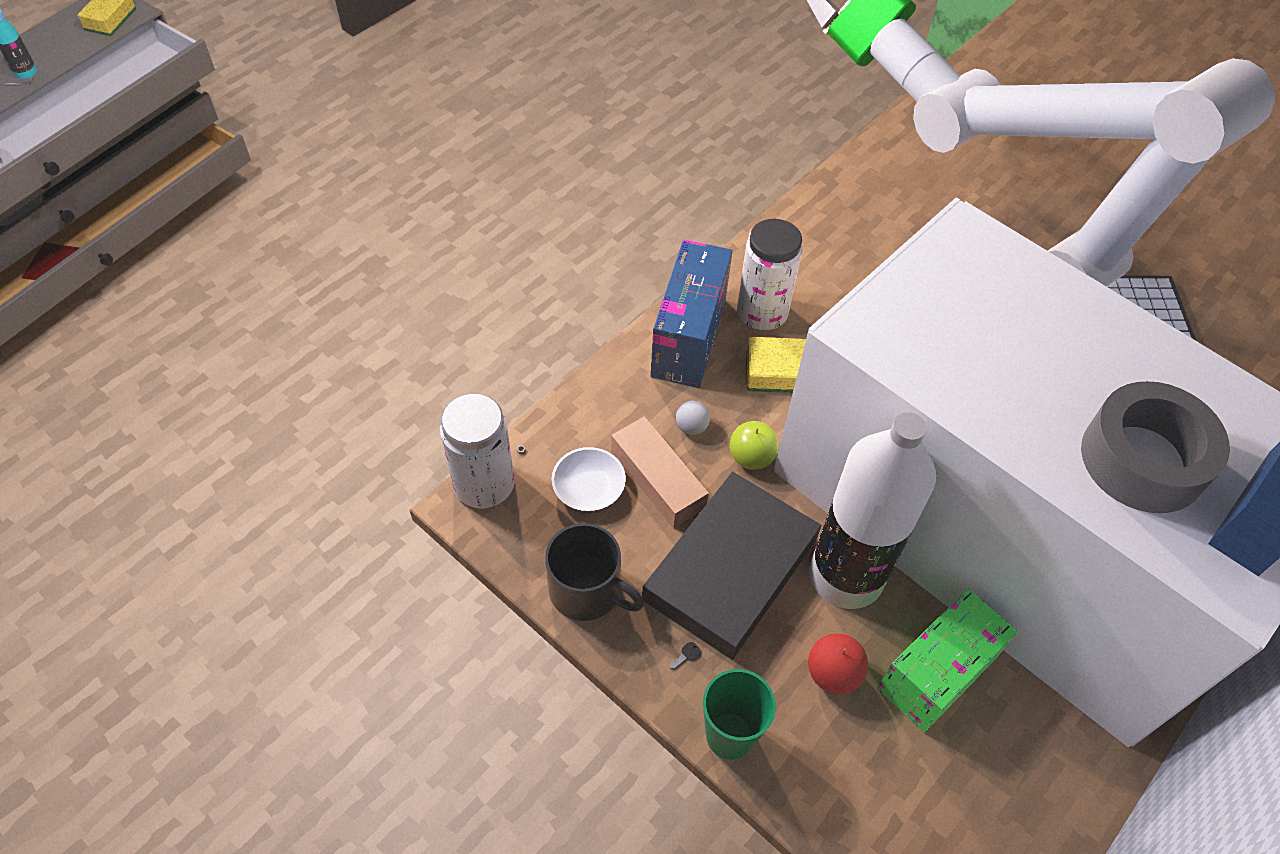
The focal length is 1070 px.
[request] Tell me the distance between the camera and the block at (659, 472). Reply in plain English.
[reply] The block at (659, 472) sits about 127cm away.
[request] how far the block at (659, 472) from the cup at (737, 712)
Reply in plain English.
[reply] Roughly 29cm.
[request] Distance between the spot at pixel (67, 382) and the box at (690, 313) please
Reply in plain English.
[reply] ~168cm
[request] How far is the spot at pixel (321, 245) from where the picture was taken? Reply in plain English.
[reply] Estimated at 260cm.
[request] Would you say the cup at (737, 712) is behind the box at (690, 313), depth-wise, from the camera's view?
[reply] no
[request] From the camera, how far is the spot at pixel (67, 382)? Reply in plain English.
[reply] Its depth is about 235cm.
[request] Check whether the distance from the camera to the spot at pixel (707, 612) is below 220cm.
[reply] yes
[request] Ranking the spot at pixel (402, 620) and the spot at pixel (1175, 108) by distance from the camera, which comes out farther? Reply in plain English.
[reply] The spot at pixel (402, 620) is farther.
